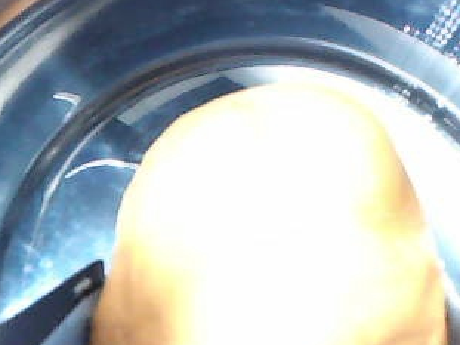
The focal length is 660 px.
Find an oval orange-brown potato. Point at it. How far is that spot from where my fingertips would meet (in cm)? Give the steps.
Where the fingertips would meet: pixel (265, 277), depth ≈ 13.4 cm
Oval orange-brown potato: pixel (266, 283), depth ≈ 9.1 cm
Forward = object depth − fingertip depth = 9.1 − 13.4 = -4.3 cm
Right of the fingertips ≈ 0.0 cm
Down from the fingertips ≈ -0.7 cm
Straight-line distance = √(forward² + right² + down²) = √((-4.3)² + 0.0² + (-0.7)²) = 4.4 cm
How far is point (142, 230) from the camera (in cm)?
9.9
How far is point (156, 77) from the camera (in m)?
0.164
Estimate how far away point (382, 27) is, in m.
0.153
